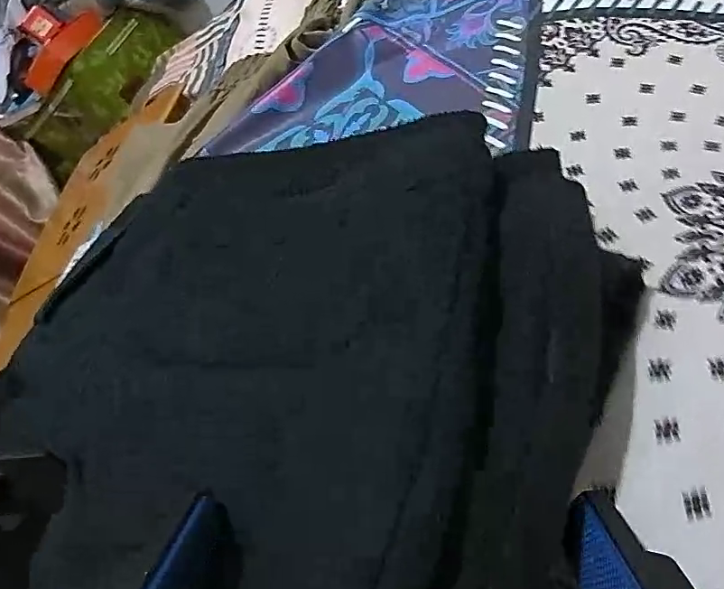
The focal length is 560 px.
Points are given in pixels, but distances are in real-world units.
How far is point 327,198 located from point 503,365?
7.7 centimetres

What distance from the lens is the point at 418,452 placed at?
0.329 feet

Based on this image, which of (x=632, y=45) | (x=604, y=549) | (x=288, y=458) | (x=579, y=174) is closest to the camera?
(x=604, y=549)

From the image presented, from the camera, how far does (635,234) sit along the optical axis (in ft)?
0.54

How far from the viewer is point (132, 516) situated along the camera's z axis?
12.1 cm

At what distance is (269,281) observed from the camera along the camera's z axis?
15.2 centimetres

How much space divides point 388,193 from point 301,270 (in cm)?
3.1

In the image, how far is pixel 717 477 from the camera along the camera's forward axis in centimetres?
10.3

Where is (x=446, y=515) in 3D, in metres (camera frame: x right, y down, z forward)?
(0.015, 0.040, 0.095)

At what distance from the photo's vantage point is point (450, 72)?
0.26 meters

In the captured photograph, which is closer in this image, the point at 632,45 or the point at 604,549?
the point at 604,549

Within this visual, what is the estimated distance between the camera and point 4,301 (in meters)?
1.50

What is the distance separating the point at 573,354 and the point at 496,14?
223 millimetres

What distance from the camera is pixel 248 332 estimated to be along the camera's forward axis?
14.4 centimetres

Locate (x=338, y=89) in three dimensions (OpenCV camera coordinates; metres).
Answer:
(-0.014, -0.121, 0.313)

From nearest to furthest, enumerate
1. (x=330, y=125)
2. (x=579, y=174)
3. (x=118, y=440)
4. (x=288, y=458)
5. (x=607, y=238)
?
(x=288, y=458)
(x=118, y=440)
(x=607, y=238)
(x=579, y=174)
(x=330, y=125)

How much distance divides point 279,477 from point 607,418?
3.16 inches

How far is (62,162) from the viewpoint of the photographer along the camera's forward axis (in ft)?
5.54

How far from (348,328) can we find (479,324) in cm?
3.1

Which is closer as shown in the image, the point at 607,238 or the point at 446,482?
the point at 446,482

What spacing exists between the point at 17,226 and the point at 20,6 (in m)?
0.74

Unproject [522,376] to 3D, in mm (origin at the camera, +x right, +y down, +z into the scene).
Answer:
(33, 17, 112)

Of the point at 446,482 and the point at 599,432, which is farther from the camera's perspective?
the point at 599,432
